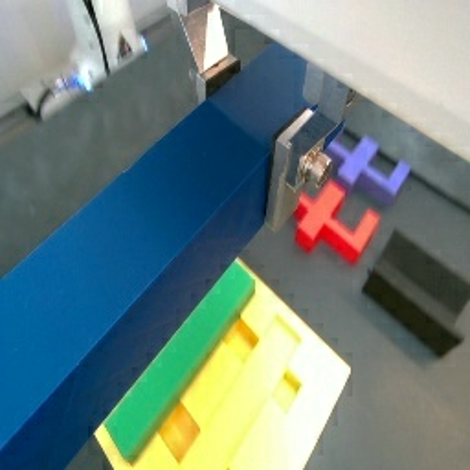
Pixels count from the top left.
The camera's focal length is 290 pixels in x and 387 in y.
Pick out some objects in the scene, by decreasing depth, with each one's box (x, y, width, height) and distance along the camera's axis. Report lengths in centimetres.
- purple plastic puzzle piece: [327, 136, 82, 70]; 51.3 cm
- red plastic puzzle piece: [296, 182, 84, 81]; 46.4 cm
- black plastic block: [364, 231, 106, 125]; 43.3 cm
- yellow puzzle board: [95, 266, 256, 204]; 32.6 cm
- green rectangular block: [105, 263, 150, 198]; 29.8 cm

